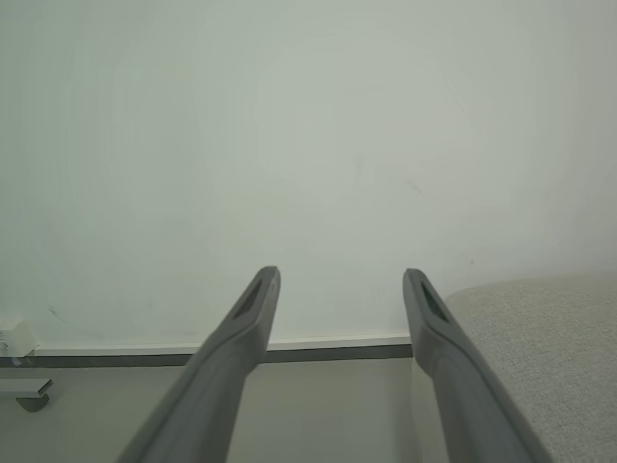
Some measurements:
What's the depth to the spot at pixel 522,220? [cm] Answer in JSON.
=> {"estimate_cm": 58.5}
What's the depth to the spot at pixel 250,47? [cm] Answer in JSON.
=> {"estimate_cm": 56.4}
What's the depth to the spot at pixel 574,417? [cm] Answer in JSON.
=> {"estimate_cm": 20.1}
